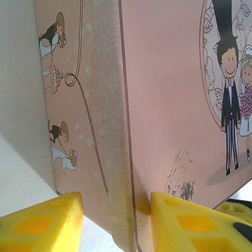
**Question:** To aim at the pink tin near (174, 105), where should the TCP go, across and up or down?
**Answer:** 2.9 centimeters to the right, then 3.7 centimeters up

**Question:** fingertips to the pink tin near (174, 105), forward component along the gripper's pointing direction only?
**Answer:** 2.7 centimeters

